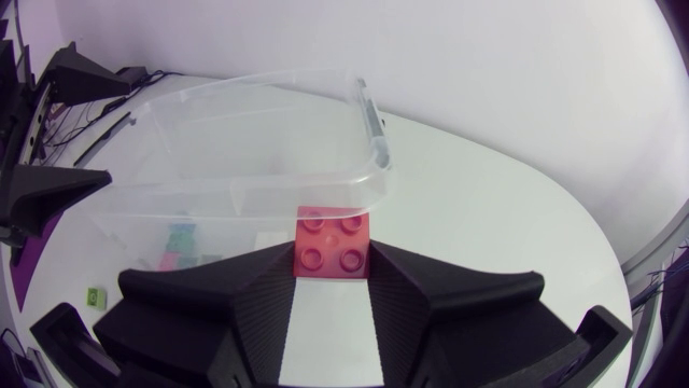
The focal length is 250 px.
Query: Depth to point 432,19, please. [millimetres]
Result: Approximately 341 mm
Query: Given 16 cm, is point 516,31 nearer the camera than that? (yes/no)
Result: No
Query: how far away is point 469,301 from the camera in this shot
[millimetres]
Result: Approximately 35 mm
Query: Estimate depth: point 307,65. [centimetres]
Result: Approximately 50.8 cm
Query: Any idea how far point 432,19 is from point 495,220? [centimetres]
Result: Approximately 36.5 cm
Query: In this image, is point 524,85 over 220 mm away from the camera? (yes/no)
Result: Yes
